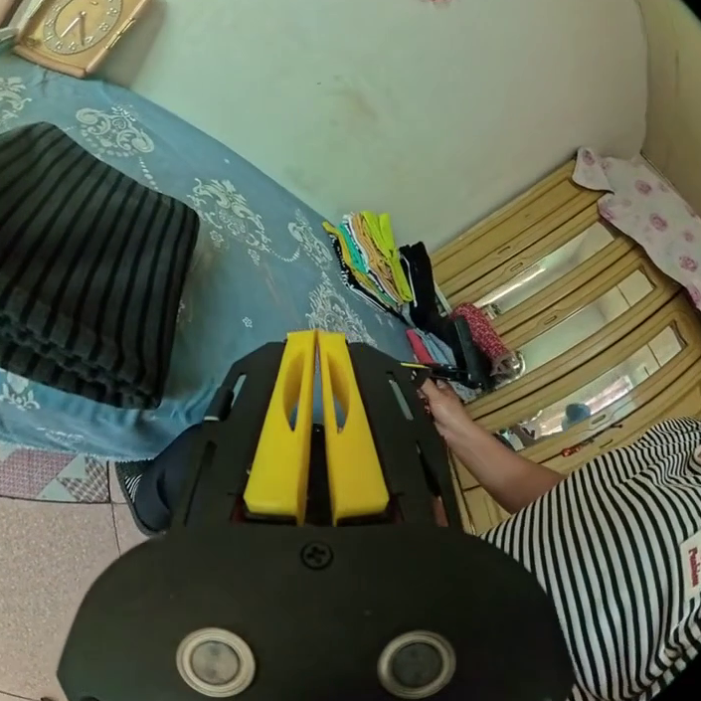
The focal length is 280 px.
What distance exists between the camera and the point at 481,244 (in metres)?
1.685

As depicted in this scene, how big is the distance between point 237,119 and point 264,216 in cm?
46.8

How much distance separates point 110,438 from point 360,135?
135.8cm

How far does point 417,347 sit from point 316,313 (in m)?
0.752

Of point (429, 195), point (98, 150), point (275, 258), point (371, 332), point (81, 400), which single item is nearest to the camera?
point (81, 400)

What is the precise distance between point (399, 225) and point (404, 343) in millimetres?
734

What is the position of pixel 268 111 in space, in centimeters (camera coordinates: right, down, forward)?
(-28.3, -91.3, 80.2)

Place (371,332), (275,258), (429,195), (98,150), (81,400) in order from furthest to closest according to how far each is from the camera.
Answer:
(429,195)
(371,332)
(275,258)
(98,150)
(81,400)

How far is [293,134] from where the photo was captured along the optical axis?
92.2 centimetres

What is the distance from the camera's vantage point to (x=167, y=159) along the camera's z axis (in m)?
0.527

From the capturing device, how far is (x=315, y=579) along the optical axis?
4.5 centimetres

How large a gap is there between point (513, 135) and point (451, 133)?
1.407 feet

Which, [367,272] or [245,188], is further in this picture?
[367,272]

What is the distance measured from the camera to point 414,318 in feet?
4.709

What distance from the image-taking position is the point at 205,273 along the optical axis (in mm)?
500

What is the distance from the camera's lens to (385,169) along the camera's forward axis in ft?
3.948

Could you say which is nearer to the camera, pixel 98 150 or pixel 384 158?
pixel 98 150

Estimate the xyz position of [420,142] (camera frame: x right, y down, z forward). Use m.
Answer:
(0.363, -0.987, 1.111)

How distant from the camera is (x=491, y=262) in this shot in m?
1.634

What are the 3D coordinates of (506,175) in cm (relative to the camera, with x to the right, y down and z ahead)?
(99.5, -105.4, 138.9)

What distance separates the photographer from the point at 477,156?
1238 millimetres

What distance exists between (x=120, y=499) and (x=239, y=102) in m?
1.464
